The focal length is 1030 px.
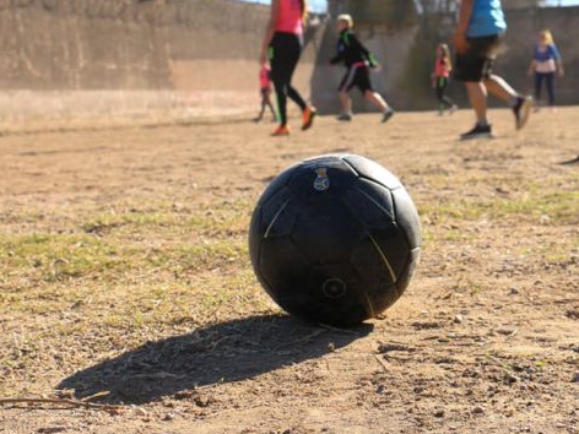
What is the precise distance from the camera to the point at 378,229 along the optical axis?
12.1ft

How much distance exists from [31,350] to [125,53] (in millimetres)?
26731

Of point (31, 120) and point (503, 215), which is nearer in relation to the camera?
point (503, 215)

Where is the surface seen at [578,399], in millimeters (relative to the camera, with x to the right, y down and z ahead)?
(815, 514, 2910)

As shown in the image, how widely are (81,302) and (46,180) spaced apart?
5599 mm

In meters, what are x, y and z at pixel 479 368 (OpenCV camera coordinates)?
(0.59, 0.47, 3.23)

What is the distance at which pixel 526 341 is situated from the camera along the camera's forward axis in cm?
351

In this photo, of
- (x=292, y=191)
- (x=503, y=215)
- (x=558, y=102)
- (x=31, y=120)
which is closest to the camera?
(x=292, y=191)

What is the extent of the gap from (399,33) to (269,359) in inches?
1698

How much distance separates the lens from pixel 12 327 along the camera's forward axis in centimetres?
406

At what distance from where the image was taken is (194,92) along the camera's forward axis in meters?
32.8

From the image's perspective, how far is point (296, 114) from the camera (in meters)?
36.6

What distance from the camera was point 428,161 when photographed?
32.0 feet

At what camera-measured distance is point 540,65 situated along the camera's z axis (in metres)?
25.1

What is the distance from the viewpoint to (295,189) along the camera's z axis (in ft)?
12.3

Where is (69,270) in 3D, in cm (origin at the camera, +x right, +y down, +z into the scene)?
(-111, 27, 518)

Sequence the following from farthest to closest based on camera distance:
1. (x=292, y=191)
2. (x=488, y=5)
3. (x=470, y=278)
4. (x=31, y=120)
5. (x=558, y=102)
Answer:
(x=558, y=102) > (x=31, y=120) > (x=488, y=5) > (x=470, y=278) > (x=292, y=191)

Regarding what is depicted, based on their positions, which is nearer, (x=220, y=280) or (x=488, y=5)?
(x=220, y=280)

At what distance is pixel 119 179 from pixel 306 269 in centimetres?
616

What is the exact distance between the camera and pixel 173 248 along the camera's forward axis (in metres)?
5.70

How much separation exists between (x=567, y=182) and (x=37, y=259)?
14.1ft

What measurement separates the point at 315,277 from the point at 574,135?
1004 centimetres

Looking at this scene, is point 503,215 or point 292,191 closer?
point 292,191
